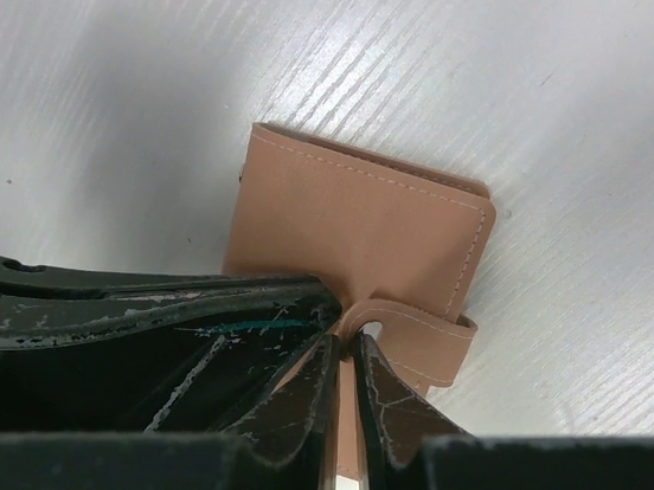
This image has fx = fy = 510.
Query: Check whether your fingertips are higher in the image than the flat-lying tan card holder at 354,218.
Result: No
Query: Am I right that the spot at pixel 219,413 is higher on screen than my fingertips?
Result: No
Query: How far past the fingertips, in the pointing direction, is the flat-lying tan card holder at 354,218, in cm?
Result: Around 2.8 cm
